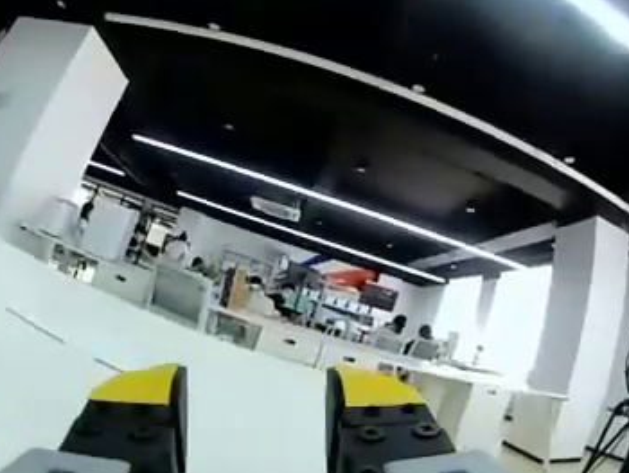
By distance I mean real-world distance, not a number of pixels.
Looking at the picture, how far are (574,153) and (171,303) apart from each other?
3623 millimetres

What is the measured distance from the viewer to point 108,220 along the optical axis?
2.44 meters

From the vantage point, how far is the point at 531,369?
3790 millimetres

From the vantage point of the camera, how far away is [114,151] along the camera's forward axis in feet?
14.57

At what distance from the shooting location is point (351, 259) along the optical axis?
512.5cm

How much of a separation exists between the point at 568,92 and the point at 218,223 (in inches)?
167.05

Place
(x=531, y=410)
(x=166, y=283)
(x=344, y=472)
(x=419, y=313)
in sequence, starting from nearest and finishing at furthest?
1. (x=344, y=472)
2. (x=166, y=283)
3. (x=531, y=410)
4. (x=419, y=313)

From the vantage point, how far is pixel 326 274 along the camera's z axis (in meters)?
4.99

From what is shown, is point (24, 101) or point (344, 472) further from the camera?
point (24, 101)

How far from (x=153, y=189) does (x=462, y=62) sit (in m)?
3.91

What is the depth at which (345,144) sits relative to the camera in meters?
3.92

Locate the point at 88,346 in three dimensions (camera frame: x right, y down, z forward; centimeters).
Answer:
(-33.4, 17.6, 48.5)

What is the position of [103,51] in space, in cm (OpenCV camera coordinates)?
(-199.5, -178.2, 291.8)

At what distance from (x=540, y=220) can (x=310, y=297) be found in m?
3.15

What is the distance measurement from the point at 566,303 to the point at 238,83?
4.28m

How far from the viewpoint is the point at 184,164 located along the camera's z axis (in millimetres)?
4800

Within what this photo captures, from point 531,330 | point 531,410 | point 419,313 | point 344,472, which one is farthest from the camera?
point 419,313

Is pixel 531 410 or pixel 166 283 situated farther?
pixel 531 410

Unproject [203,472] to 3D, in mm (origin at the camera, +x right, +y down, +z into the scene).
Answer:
(-88, 212, 279)

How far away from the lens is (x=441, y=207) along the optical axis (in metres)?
4.70

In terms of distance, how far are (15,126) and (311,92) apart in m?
2.66

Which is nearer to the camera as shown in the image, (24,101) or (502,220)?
(24,101)

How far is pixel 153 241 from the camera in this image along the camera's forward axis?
4.48 meters
